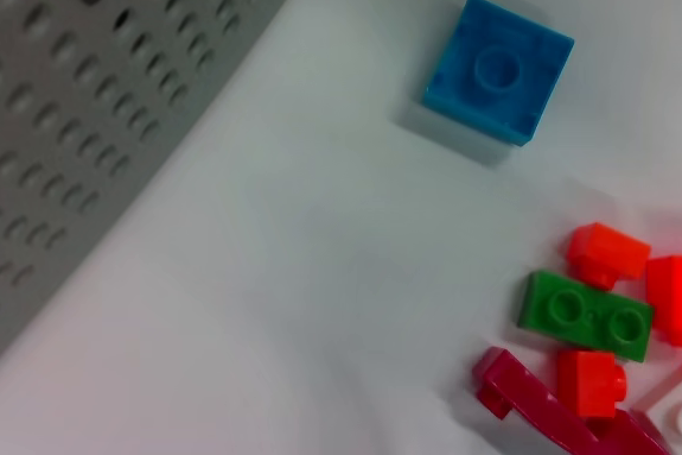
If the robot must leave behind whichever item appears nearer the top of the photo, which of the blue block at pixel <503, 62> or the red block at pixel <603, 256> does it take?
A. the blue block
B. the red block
B.

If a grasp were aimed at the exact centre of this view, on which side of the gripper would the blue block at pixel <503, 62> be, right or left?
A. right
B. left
A.

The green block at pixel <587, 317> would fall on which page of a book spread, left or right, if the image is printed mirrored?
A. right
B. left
B.

